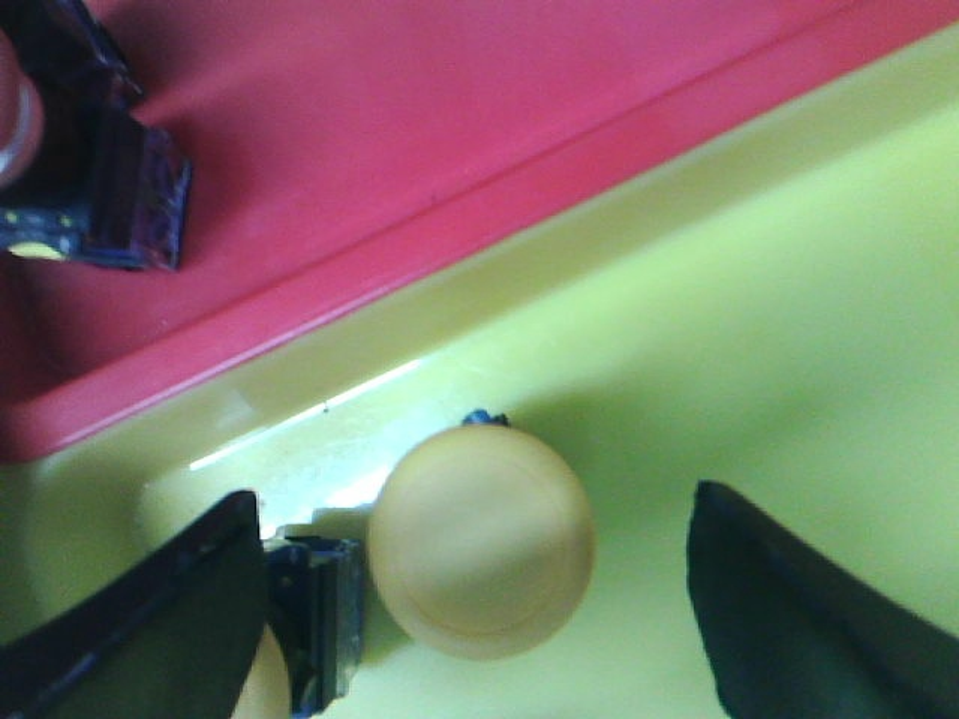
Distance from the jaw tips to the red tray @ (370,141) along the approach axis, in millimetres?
Approx. 119 millimetres.
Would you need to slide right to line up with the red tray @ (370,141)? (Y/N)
N.
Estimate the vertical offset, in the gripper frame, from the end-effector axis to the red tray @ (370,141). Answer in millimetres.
Up by 50 millimetres.
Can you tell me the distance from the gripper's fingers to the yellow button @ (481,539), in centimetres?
Approx. 0.5 centimetres.
